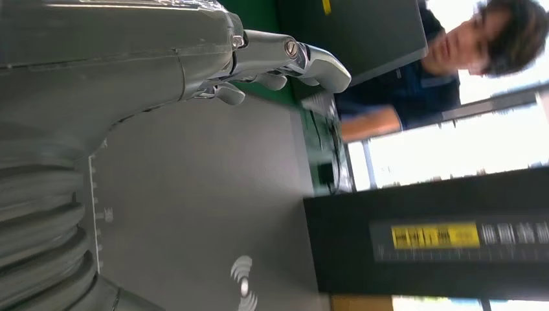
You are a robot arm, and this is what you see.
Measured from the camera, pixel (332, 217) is 421 millimetres away.
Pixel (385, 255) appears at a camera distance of 381 millimetres.
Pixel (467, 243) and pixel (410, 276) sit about 82 millimetres from each other.
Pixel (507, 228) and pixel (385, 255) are 143 millimetres apart.
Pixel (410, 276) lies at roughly 365 millimetres from the camera.
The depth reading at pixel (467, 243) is 334 millimetres.
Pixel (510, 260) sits 316 millimetres from the camera.
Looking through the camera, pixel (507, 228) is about 316 millimetres away.
